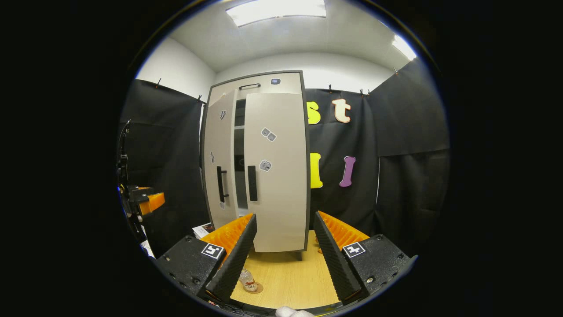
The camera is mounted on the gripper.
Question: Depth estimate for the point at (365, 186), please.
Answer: 109.9 cm from the camera.

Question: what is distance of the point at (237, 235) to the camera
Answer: 10.0 cm or so.

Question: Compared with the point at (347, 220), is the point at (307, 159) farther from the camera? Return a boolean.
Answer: False

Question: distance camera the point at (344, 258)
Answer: 6.1 cm, roughly.

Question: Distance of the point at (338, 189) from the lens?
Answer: Depth: 106.7 cm.

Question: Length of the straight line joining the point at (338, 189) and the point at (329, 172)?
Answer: Around 19.3 cm, point to point.

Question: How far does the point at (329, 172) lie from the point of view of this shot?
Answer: I'd estimate 105.1 cm.

